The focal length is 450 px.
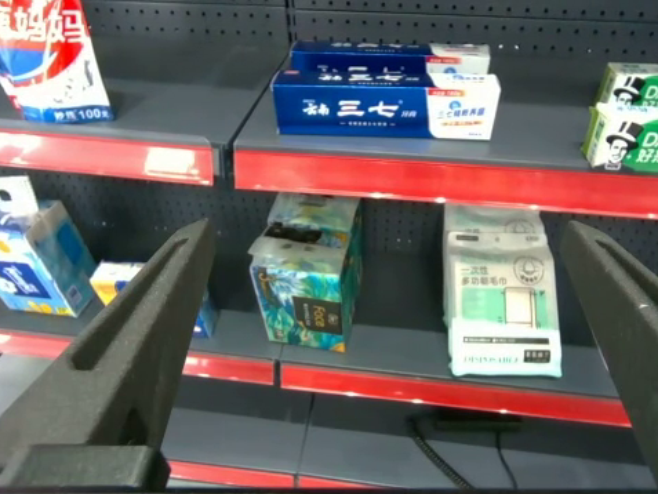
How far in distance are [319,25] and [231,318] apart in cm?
49.8

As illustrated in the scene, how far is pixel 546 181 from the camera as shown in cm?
42.9

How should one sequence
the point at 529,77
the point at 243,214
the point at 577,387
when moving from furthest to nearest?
the point at 243,214, the point at 577,387, the point at 529,77

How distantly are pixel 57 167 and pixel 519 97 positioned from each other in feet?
1.803

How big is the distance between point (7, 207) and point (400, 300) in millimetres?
675

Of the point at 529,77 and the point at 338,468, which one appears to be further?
the point at 338,468

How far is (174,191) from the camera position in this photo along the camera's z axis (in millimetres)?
916

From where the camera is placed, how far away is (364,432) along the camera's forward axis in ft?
3.255

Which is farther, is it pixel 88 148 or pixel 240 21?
pixel 240 21

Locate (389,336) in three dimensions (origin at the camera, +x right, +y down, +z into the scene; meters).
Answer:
(0.108, 0.154, 0.767)

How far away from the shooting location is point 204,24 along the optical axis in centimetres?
69.3

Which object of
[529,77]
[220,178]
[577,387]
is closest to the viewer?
[220,178]

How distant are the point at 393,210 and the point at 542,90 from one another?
1.197ft

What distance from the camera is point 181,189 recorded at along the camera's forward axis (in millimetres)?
909

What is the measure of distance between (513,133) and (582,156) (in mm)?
75

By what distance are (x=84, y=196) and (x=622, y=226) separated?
1066 mm

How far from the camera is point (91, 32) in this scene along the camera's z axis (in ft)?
2.383

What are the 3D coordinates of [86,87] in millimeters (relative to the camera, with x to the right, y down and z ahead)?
(-258, -170, 502)

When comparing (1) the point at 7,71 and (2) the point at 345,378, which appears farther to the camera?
(2) the point at 345,378

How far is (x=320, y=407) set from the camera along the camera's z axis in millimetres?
1039

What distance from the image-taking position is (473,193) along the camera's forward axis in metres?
0.446

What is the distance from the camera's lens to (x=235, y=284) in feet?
2.855

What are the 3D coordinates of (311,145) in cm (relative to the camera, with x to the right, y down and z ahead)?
(-1.6, -10.4, 46.9)
